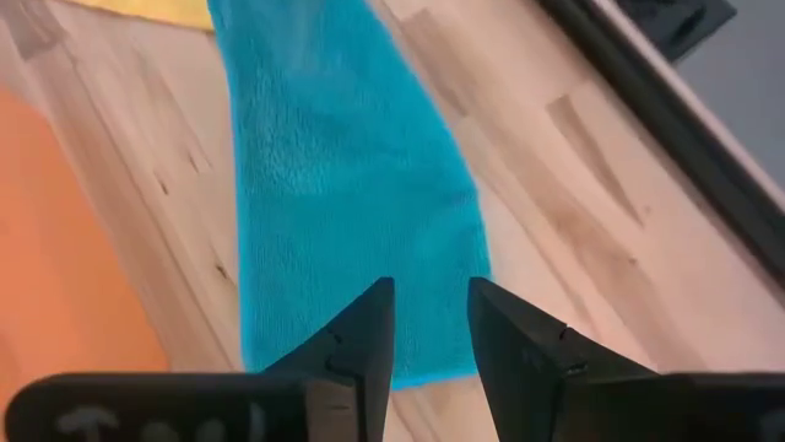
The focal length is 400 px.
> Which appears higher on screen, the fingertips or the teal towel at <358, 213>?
The teal towel at <358, 213>.
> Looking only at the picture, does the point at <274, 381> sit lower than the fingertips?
Yes.
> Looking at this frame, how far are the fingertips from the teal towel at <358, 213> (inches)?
6.5 in.
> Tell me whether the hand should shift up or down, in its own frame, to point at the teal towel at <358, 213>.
Down.
